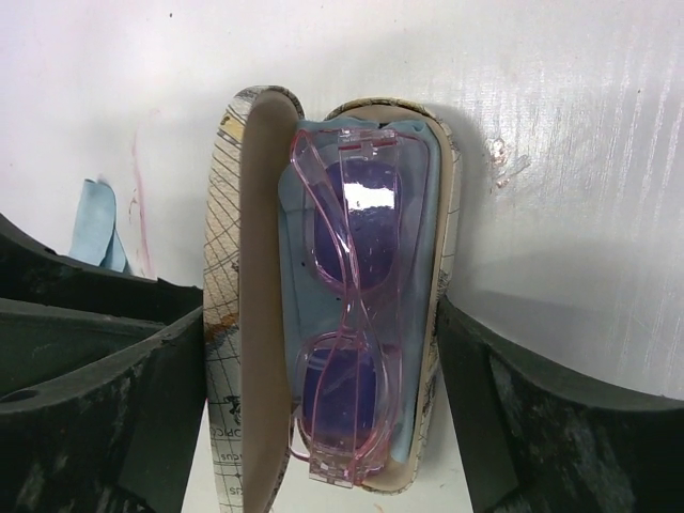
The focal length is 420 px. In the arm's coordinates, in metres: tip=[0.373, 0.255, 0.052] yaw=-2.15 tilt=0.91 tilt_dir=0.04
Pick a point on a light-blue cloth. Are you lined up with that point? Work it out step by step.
Light-blue cloth: pixel (96, 243)
Going straight down, the gripper lands at: (327, 314)
Error right in the image ≈ -0.262 m
Error up in the image ≈ 0.003 m
Image right, in the arm's axes = (cos(yaw), sin(yaw)) = (cos(-2.15), sin(-2.15)) = (-0.547, -0.837)
Image up, in the arm's axes = (-sin(yaw), cos(yaw)) = (0.837, -0.547)
Move = error right × image right + error up × image up = -0.262 × (-0.547, -0.837) + 0.003 × (0.837, -0.547) = (0.146, 0.218) m
Target = tip + move = (0.373, 0.255) + (0.146, 0.218) = (0.519, 0.473) m
Distance to move = √(0.146² + 0.218²) = 0.262 m
Lined up (within 0.02 m)? 0.262 ≥ 0.02, so no
